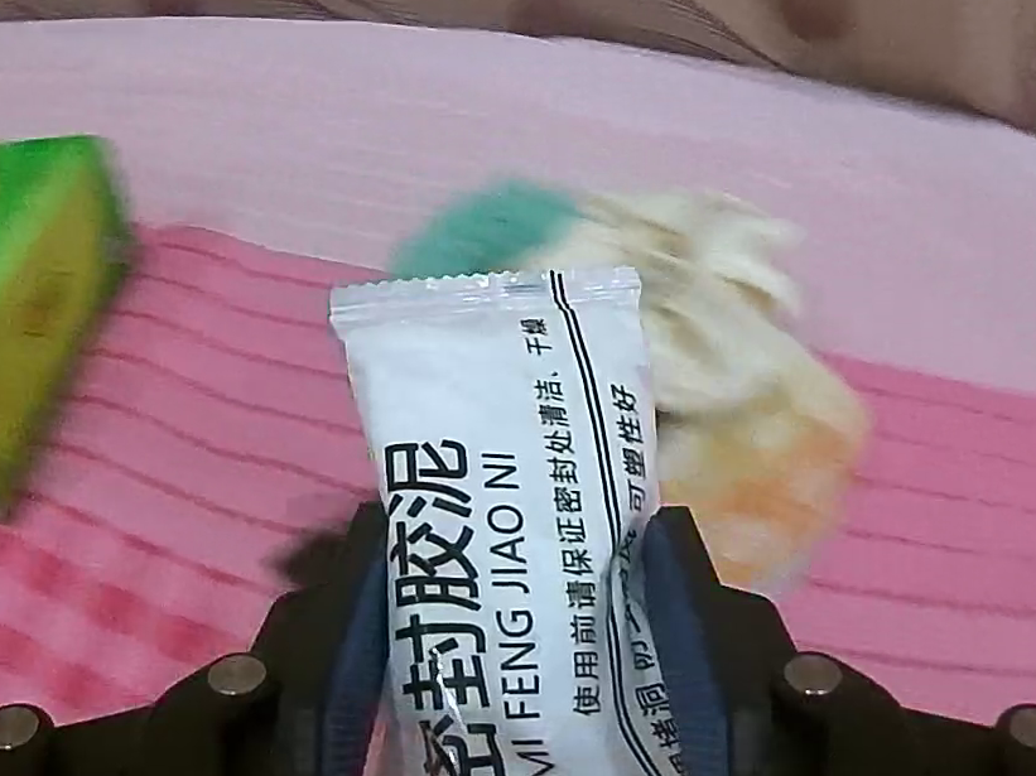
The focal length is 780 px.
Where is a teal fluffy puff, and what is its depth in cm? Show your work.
Location: (504, 220)
Edges: (392, 275), (568, 194)
Apparent span = sqrt((568 - 392)^2 + (275 - 194)^2) = 194 px
True span: about 6.5 cm
Depth = focal length * true span / apparent span = 780 * 6.5 / 194 = 26.1 cm
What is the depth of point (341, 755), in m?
0.07
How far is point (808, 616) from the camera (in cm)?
19.2
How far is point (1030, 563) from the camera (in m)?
0.20
